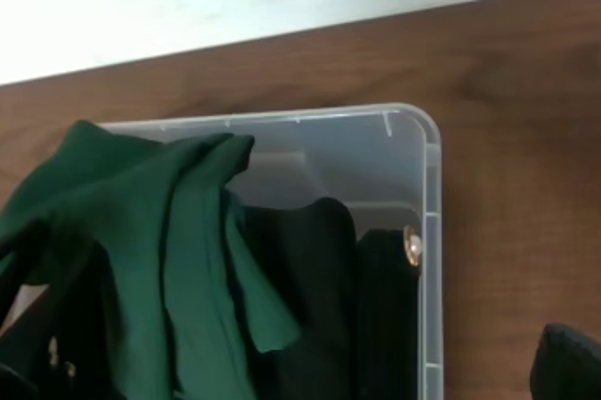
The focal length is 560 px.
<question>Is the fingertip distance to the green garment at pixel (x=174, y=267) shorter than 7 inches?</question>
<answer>No.</answer>
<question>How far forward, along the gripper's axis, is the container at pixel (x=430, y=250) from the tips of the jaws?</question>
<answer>It's 18.9 centimeters.</answer>
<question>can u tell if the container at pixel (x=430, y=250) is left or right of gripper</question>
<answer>Right, as far as I can tell.</answer>
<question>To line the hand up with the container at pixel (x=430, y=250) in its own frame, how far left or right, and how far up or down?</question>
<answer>Move the gripper 9.5 centimeters right and 10.2 centimeters down.</answer>
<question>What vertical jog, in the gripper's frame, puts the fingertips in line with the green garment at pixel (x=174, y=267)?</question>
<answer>Go 10.9 centimeters down.</answer>
